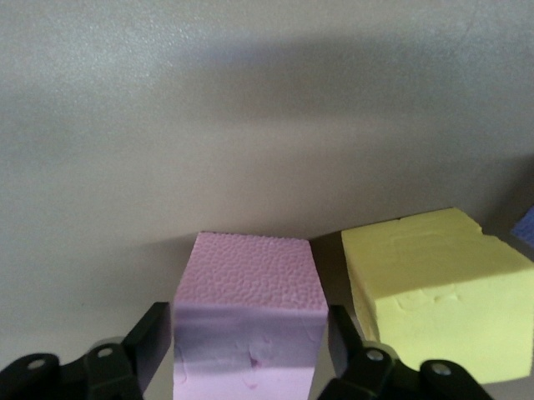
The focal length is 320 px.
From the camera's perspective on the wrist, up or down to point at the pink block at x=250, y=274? Up
